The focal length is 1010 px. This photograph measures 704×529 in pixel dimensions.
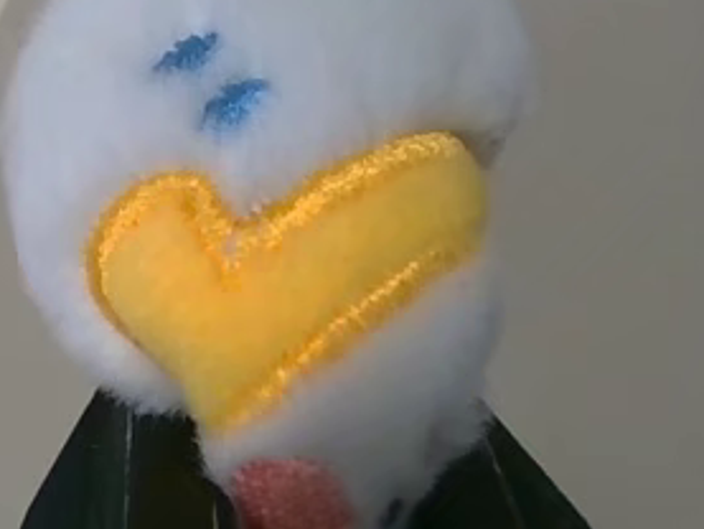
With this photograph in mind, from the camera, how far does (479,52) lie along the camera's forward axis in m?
0.075

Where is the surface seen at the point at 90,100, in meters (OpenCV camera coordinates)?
(-0.018, -0.011, 0.068)

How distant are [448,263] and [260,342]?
0.013 meters

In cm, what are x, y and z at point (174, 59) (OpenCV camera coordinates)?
(-1.2, -1.4, 6.8)

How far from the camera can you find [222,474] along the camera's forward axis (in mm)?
63

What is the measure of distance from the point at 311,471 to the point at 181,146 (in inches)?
0.88

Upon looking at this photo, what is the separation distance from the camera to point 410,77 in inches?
2.72

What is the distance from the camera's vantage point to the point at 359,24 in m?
0.069

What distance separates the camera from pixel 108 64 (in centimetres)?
6.9

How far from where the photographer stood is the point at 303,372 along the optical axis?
61 mm

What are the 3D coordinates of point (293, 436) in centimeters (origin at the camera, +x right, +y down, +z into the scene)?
(-0.4, 1.0, 6.2)

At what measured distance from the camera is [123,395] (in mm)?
67

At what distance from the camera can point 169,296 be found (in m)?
0.062

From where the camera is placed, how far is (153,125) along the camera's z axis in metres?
0.066

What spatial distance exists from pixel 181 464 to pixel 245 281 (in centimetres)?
1.4

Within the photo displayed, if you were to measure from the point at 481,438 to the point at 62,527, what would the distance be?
29 millimetres
